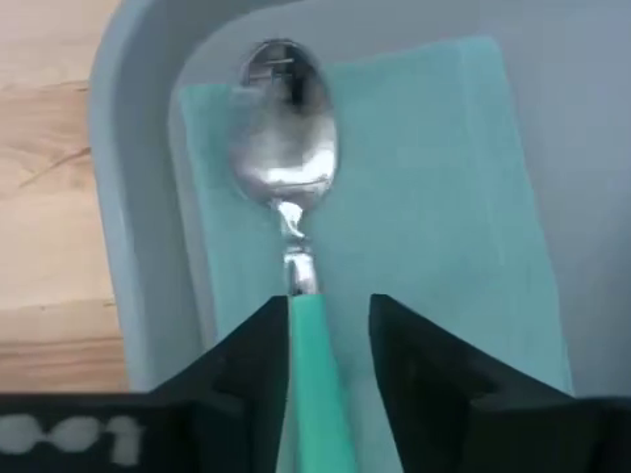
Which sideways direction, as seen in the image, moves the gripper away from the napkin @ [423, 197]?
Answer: left
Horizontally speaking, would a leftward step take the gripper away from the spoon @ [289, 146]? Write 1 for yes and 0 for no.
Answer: 0
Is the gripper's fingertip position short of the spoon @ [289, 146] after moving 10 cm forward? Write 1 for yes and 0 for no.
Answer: 0
